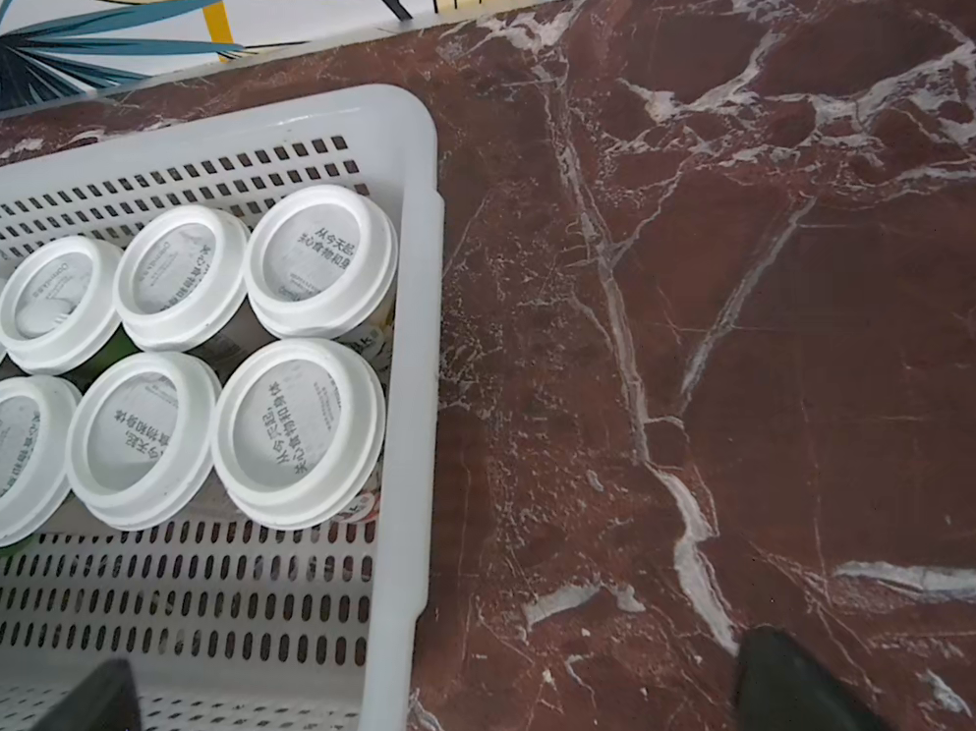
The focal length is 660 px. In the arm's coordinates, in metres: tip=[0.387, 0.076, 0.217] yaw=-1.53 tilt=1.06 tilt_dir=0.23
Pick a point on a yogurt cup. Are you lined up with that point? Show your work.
Yogurt cup: pixel (301, 404)
Spot straight below the gripper: (604, 708)
Offset right in the image: about -0.102 m
Offset up in the image: about 0.098 m
Image right, in the arm's axes = (cos(yaw), sin(yaw)) = (cos(-1.53), sin(-1.53)) = (0.041, -0.999)
Image up, in the arm's axes = (-sin(yaw), cos(yaw)) = (0.999, 0.041)
Move = offset right * image right + offset up * image up = -0.102 * (0.041, -0.999) + 0.098 * (0.999, 0.041) = (0.094, 0.106) m
Target = tip + move = (0.387, 0.076) + (0.094, 0.106) = (0.481, 0.182) m
Distance to move = sqrt(0.094^2 + 0.106^2) = 0.142 m
Lined up (within 0.02 m)? 0.142 >= 0.02, so no
